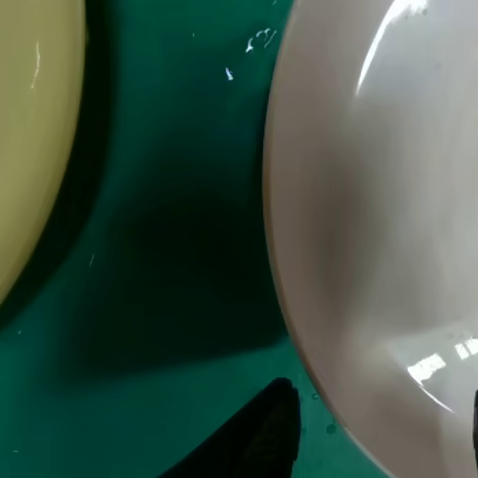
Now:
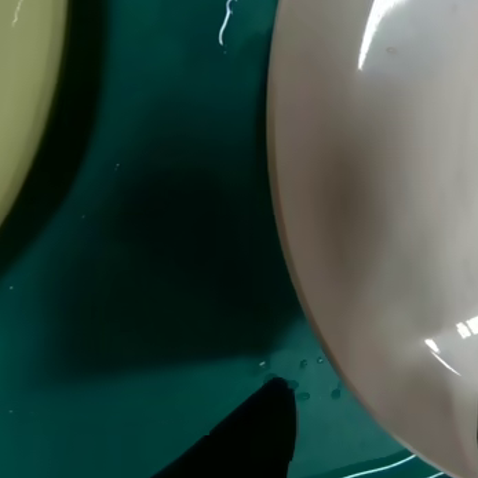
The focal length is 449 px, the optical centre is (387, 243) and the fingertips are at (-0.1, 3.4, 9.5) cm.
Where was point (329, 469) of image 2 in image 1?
out of view
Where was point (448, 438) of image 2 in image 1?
[436, 472]
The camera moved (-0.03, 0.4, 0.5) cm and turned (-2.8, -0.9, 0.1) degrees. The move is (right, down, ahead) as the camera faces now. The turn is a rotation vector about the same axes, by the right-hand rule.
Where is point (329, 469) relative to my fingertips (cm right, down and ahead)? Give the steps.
Match in image 1: out of view, so can't triangulate
Depth ≈ 12.2 cm
Right of the camera = (x − centre x) × depth / focal length = (329 − 387) × 12.2 / 449 = -1.6 cm
Down from the camera = (y − centre y) × depth / focal length = (469 − 243) × 12.2 / 449 = 6.1 cm
From the fingertips = (right, down, depth) − fingertips = (-1.6, 6.1, 12.2) − (-0.1, 3.4, 9.5) = (-1.5, 2.7, 2.7) cm
If I closed now, would that point be between the fingertips? no
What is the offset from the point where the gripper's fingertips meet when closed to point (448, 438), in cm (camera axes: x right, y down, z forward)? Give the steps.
Match in image 1: (436, 472)
Lens distortion: small
Corrected for the turn = (436, 472) rotated by (2.8, 0.9, -0.1) degrees = (442, 445)
Disparity in y = 445 − 438 = 7 px, too small to triangulate
Depth ≈ 11.2 cm
Right of the camera = (x − centre x) × depth / focal length = (448 − 387) × 11.2 / 449 = 1.5 cm
Down from the camera = (y − centre y) × depth / focal length = (438 − 243) × 11.2 / 449 = 4.9 cm
From the fingertips = (right, down, depth) − fingertips = (1.5, 4.9, 11.2) − (-0.1, 3.4, 9.5) = (1.6, 1.5, 1.7) cm
If I closed now, would that point be between the fingertips? no
